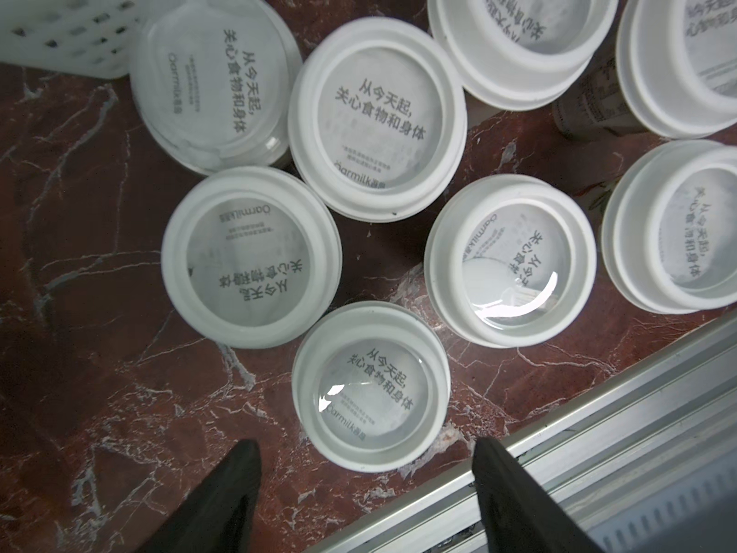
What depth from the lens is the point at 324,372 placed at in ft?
0.428

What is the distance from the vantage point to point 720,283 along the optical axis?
140 millimetres

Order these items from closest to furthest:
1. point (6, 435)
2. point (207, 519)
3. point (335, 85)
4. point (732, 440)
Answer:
1. point (207, 519)
2. point (335, 85)
3. point (6, 435)
4. point (732, 440)

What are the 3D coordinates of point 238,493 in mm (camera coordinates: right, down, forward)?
(-33, 52, 80)

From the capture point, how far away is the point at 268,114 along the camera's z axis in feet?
0.441

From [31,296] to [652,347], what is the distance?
421mm

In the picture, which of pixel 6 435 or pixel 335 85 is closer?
pixel 335 85

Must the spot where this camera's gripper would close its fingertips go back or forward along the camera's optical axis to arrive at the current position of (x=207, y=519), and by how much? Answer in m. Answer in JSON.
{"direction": "back", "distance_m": 0.030}

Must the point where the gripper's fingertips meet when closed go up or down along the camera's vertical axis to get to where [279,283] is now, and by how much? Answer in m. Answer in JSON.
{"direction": "up", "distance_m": 0.047}

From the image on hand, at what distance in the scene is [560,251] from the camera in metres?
0.138

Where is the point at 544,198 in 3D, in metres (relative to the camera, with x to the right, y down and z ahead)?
(0.071, -0.029, 0.126)

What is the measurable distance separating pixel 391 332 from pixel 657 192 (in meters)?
0.123

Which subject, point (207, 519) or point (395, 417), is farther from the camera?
point (395, 417)

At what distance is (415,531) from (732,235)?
253mm

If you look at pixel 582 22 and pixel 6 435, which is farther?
pixel 6 435

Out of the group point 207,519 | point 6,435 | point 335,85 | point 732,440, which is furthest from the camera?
point 732,440

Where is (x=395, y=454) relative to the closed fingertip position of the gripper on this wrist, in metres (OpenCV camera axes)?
(0.013, 0.023, 0.041)

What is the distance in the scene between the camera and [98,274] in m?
0.192

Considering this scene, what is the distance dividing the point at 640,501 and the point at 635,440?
47 millimetres

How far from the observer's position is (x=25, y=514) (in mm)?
211

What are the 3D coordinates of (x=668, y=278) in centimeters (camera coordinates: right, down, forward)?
(12.7, 0.1, 13.2)

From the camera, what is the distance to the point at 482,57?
113 mm

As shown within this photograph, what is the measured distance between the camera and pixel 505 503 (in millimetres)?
76

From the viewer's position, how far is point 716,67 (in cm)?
13.3

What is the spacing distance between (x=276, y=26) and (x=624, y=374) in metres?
0.298

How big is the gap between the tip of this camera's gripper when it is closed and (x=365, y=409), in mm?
42

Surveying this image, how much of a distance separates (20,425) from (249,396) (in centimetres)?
14.9
